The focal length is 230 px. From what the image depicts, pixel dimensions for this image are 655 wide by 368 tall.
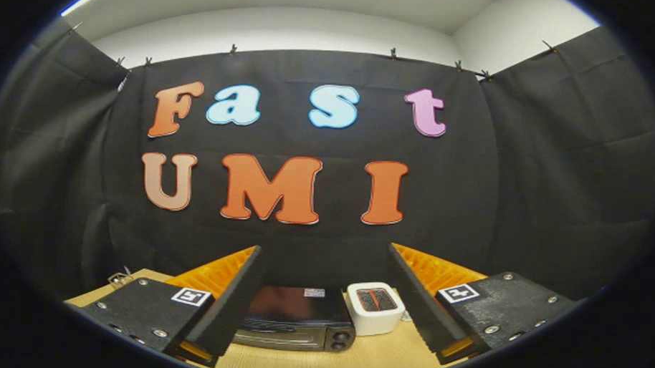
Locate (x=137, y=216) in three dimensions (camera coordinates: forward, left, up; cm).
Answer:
(75.2, 81.0, -18.0)

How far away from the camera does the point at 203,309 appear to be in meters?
0.067

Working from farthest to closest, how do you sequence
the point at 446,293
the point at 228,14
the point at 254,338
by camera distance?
the point at 228,14
the point at 254,338
the point at 446,293

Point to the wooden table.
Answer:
(319, 359)

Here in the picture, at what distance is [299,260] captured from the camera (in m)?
0.770

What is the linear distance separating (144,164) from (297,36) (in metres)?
1.298

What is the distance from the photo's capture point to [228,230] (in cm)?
76.5

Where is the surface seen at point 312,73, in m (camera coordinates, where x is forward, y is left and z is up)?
(0.784, 0.057, 0.472)

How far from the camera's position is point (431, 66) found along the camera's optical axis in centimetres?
82.9

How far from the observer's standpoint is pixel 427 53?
4.585 feet

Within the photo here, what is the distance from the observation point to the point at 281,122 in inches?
30.32

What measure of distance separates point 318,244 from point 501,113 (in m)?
0.973

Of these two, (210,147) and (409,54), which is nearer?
(210,147)

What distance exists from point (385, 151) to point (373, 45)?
3.684 feet

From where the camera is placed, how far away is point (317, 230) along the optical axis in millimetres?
773

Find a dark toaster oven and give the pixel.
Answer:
(296, 321)

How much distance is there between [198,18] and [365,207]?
6.487 feet

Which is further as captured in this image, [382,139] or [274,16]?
[274,16]

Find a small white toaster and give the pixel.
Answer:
(375, 306)

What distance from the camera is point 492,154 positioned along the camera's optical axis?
2.638 feet
